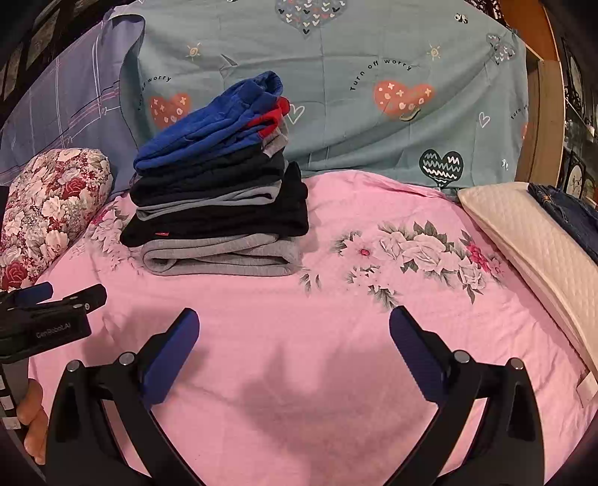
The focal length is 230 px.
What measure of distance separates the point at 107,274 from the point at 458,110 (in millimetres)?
874

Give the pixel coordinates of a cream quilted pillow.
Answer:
(523, 239)

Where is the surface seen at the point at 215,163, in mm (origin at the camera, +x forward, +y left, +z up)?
(253, 96, 96)

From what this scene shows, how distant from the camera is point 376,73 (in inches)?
15.70

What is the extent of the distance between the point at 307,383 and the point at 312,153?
47.5 cm

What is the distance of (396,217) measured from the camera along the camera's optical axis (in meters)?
0.423

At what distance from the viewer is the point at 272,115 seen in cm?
24.6

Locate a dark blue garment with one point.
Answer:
[568,213]

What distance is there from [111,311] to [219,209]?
0.223 meters

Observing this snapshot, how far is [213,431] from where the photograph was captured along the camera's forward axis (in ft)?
0.468

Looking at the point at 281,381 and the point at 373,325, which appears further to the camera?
the point at 373,325

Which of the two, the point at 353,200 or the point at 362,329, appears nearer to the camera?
the point at 362,329

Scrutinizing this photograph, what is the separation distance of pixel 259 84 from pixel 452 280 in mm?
407

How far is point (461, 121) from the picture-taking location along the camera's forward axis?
0.440 m

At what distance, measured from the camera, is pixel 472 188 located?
42.7 cm

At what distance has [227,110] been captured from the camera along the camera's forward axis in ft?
0.798

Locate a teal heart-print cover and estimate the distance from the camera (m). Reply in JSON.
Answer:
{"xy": [374, 94], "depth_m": 0.424}

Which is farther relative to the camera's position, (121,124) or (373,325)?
(121,124)

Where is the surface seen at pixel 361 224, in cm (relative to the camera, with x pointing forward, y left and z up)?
(40.5, -11.9, 3.6)

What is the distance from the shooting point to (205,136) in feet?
0.786
